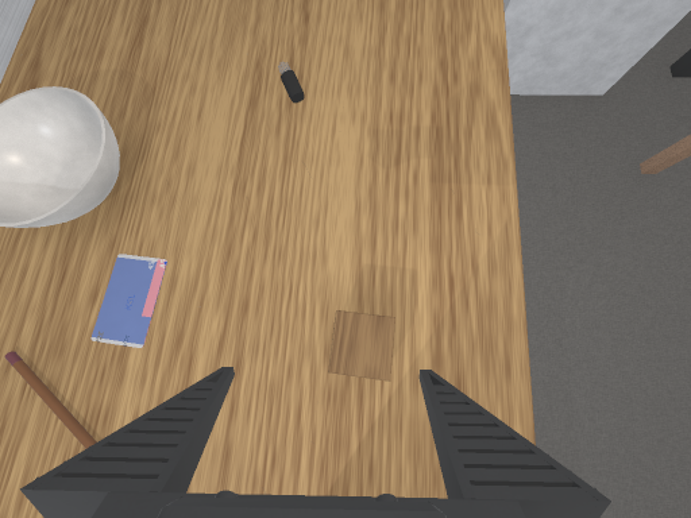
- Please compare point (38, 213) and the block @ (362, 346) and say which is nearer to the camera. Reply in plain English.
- That's the block @ (362, 346).
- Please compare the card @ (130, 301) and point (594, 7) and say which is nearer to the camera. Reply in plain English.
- That's the card @ (130, 301).
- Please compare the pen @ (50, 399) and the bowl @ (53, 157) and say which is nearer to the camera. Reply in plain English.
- That's the pen.
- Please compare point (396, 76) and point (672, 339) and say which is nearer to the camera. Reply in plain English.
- That's point (396, 76).
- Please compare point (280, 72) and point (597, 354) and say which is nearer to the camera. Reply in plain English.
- That's point (280, 72).
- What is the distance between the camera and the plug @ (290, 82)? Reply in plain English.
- It's about 304 millimetres away.
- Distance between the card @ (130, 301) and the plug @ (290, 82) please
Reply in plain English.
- Roughly 280 millimetres.
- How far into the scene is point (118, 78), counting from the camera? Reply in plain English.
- Estimated at 339 millimetres.
